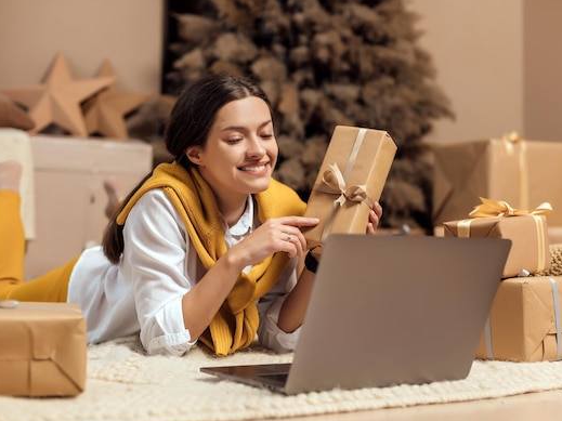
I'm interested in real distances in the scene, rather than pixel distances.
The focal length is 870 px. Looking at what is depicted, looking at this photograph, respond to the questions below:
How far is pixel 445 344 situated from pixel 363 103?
190 cm

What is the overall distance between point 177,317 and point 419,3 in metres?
2.27

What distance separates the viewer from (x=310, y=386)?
3.57 ft

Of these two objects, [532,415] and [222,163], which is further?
[222,163]

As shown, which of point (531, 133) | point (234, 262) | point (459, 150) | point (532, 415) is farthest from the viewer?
point (531, 133)

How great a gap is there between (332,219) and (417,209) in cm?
164

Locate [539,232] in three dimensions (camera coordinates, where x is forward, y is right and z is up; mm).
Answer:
(1530, 456, -38)

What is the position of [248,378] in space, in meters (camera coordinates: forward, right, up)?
(1.16, -0.04, -0.22)

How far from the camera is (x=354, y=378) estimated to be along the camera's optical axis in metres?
1.12

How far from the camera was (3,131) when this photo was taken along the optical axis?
2.64 m

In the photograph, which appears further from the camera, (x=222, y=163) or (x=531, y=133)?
(x=531, y=133)

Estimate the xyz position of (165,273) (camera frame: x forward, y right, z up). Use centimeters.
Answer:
(145, -19, -10)

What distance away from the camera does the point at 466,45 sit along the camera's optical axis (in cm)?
340

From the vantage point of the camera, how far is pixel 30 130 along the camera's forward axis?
2958 millimetres

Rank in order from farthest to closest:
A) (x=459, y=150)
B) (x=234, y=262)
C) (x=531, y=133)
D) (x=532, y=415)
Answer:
(x=531, y=133) → (x=459, y=150) → (x=234, y=262) → (x=532, y=415)

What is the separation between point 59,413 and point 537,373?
71cm

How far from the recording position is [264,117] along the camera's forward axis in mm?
1504

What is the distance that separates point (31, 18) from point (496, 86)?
69.8 inches

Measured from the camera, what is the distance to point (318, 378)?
3.57 feet

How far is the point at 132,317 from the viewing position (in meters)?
1.61

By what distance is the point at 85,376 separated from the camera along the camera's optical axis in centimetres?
108

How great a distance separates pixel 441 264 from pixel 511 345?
0.40 metres

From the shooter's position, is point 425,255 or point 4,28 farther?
point 4,28
